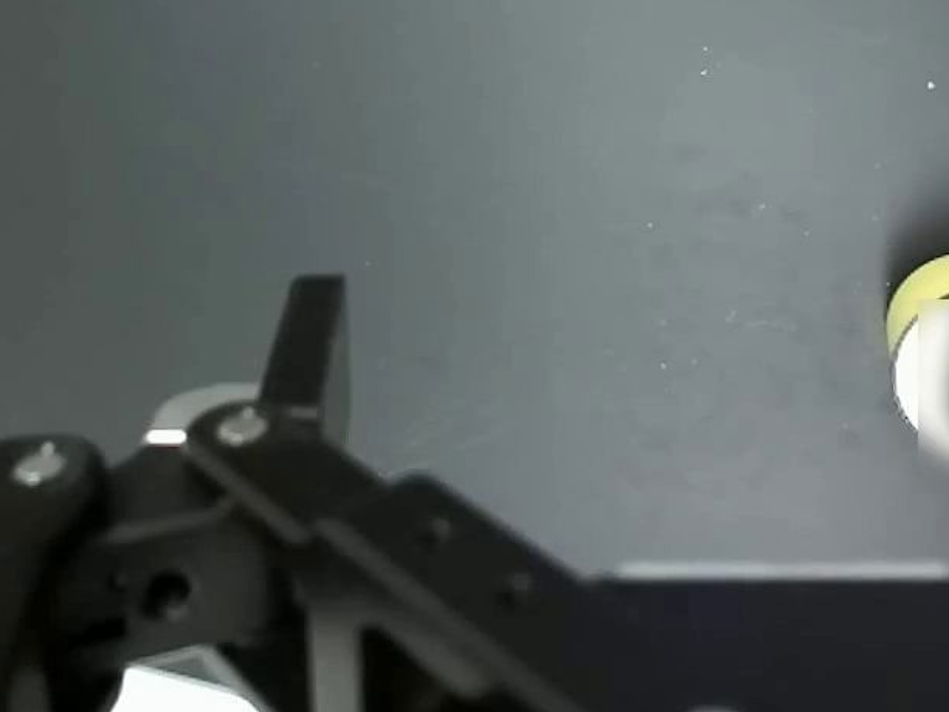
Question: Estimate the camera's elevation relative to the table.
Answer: 0.668 m

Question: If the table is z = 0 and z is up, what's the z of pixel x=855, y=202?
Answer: 0.000 m

